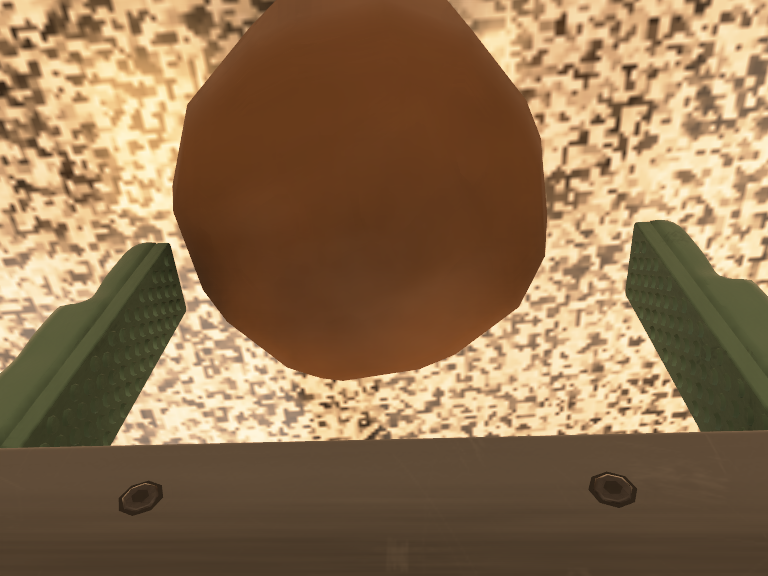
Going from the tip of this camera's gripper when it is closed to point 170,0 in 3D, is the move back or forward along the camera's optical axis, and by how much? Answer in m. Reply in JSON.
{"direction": "forward", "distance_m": 0.105}

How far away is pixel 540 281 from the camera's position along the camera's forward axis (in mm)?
342

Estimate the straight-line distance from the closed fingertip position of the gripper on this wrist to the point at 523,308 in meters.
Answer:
0.20

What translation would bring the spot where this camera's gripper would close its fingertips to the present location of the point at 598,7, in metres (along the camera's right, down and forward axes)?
(0.085, -0.112, 0.111)

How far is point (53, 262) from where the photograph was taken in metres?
0.33

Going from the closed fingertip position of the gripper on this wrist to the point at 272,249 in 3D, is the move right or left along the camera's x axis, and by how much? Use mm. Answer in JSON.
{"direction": "left", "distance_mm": 26}

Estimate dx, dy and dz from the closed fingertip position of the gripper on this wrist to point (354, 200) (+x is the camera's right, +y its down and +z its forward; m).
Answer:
(-0.009, -0.011, -0.039)

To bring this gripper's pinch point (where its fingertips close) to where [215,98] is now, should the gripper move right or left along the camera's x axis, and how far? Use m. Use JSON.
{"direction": "left", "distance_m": 0.040}

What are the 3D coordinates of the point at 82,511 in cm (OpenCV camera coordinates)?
(-3.2, 2.4, 7.1)

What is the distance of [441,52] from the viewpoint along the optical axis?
0.428 ft

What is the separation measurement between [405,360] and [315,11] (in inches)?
3.11

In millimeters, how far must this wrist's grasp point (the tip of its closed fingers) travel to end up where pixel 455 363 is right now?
213

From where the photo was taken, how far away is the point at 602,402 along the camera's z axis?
38.6 centimetres

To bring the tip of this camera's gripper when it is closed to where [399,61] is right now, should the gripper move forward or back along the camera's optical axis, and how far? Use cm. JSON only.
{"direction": "back", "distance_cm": 3.8}

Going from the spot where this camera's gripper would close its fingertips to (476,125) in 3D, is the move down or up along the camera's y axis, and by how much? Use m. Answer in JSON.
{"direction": "up", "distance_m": 0.027}

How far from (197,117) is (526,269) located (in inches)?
3.12

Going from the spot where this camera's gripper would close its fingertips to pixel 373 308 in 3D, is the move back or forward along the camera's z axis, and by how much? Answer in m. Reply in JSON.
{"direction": "back", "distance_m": 0.029}

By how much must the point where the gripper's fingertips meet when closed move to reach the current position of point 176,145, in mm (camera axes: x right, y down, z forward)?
(-98, -59, 135)

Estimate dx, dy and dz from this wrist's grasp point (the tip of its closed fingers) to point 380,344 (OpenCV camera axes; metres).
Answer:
(-0.004, 0.017, -0.021)

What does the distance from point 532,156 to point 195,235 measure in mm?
74
